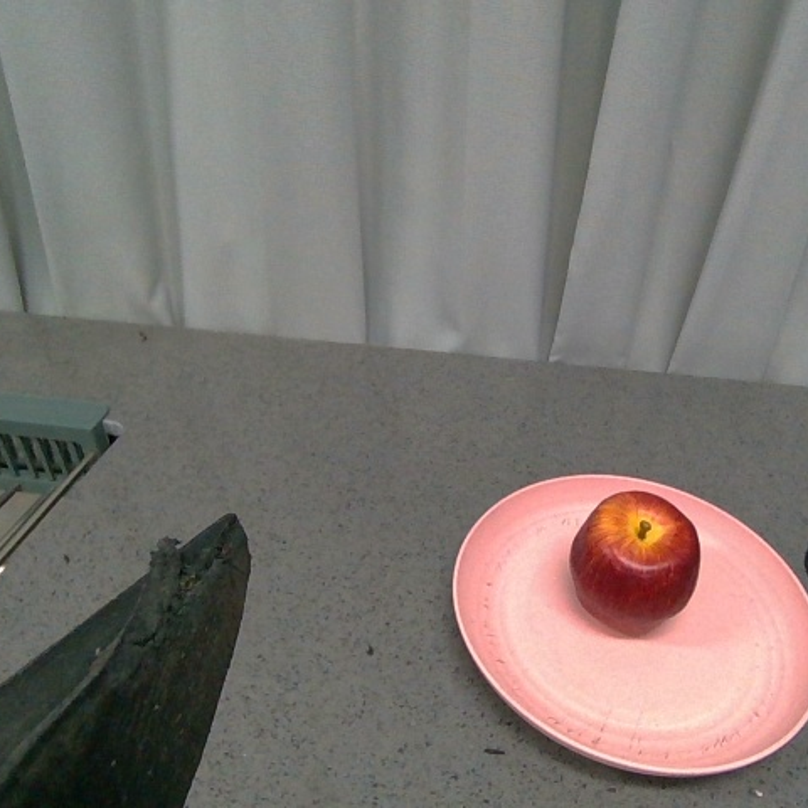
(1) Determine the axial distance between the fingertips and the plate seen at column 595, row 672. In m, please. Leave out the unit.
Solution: 0.19
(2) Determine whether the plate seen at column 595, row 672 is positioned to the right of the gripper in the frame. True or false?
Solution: true
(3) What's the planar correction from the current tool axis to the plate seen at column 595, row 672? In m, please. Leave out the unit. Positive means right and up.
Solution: (0.07, -0.27)
